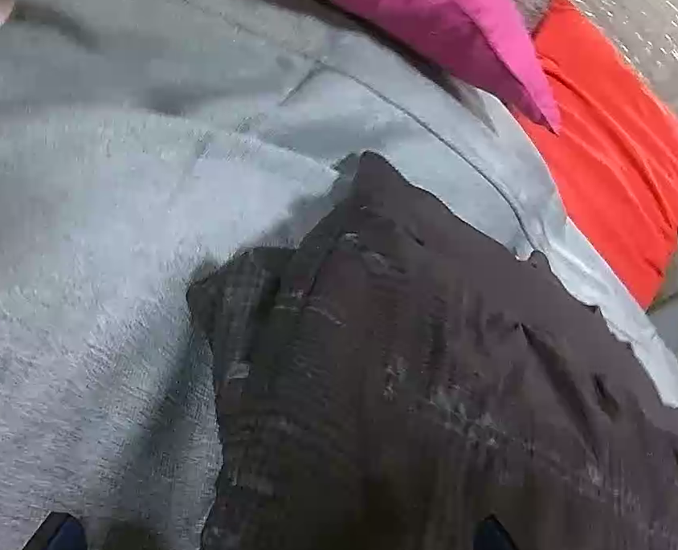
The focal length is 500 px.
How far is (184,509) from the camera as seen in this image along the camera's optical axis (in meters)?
0.120

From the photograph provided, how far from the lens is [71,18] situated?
23.3 centimetres

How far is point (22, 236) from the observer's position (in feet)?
0.494

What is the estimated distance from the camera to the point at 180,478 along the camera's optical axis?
0.127 m

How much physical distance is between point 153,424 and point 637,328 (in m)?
0.566

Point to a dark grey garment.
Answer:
[406,470]

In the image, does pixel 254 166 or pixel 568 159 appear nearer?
pixel 254 166

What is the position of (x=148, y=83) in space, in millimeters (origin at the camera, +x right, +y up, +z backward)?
(-105, 117, -259)

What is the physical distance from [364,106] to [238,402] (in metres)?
0.236

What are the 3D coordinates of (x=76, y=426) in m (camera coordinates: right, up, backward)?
(-0.071, -0.039, -0.116)

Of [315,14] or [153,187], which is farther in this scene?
[315,14]

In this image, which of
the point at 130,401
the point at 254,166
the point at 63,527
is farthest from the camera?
the point at 254,166

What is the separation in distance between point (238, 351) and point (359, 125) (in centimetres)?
20.9

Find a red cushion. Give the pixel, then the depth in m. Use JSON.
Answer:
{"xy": [615, 148], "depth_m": 0.626}

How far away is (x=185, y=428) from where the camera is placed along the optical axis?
0.139m

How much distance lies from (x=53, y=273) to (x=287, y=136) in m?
0.167

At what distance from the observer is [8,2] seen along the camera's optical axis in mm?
223

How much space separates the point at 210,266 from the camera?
7.39 inches

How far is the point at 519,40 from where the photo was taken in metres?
0.296
